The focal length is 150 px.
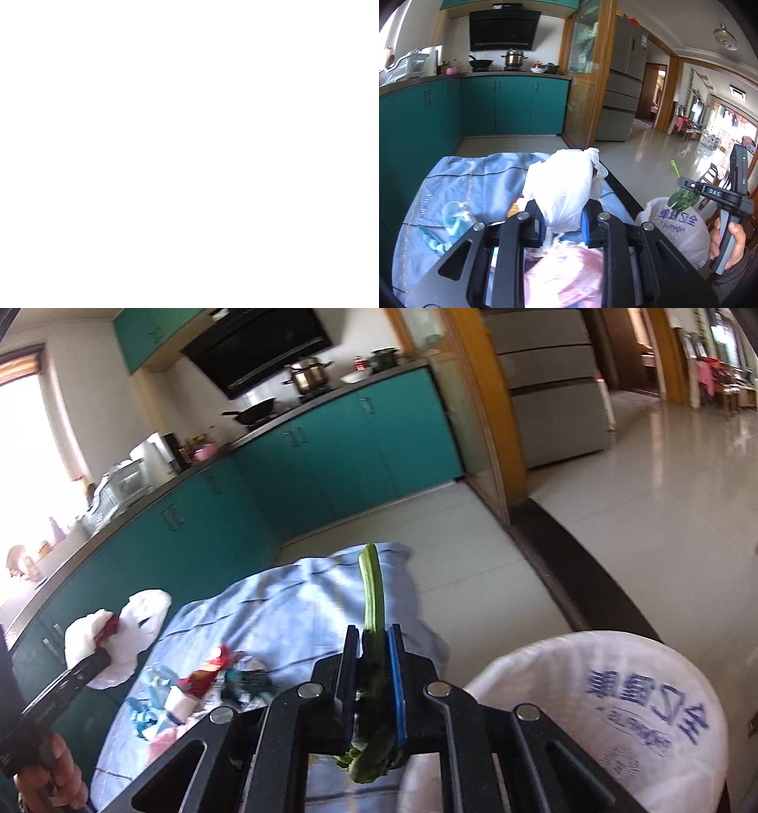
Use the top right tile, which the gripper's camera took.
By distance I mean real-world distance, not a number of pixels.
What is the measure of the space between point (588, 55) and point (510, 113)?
1.074 m

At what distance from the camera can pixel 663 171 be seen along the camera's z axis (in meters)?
1.541

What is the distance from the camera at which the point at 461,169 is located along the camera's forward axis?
1.119 feet

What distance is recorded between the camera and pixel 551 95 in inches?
64.28

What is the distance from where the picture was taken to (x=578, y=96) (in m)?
1.478

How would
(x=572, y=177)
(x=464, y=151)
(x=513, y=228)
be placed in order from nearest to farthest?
(x=513, y=228) → (x=572, y=177) → (x=464, y=151)

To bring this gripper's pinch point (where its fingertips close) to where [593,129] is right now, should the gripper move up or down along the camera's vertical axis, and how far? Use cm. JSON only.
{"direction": "up", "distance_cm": 25.0}

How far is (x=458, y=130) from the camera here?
51.06 inches

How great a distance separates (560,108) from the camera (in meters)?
1.746

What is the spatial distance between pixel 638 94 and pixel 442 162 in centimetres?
224.8

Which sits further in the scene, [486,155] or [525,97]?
[525,97]

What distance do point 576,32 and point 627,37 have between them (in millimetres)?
678

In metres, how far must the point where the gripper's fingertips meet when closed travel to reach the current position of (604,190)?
0.278

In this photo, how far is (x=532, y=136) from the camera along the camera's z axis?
1.824 meters

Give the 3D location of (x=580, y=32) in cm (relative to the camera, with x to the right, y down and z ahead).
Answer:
(21.9, -142.5, 128.2)

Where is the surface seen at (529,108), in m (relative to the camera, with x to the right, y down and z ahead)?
(-0.390, -0.518, 1.618)

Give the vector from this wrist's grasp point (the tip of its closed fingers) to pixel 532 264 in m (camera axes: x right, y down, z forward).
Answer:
(-0.048, 0.144, 0.049)

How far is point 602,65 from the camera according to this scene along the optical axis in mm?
1031

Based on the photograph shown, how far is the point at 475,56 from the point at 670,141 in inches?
165.67

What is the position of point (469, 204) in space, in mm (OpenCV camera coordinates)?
(-210, 116, 263)

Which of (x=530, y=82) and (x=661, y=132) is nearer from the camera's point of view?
(x=530, y=82)

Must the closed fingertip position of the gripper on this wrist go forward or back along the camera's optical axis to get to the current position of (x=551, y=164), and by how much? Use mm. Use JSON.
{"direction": "back", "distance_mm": 24}

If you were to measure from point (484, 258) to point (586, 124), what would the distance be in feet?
4.465

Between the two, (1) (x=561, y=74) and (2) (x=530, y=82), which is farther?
(1) (x=561, y=74)

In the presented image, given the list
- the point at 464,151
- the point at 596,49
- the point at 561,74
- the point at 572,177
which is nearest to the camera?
the point at 572,177

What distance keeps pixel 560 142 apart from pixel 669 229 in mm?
1552

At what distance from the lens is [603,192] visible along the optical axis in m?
0.369
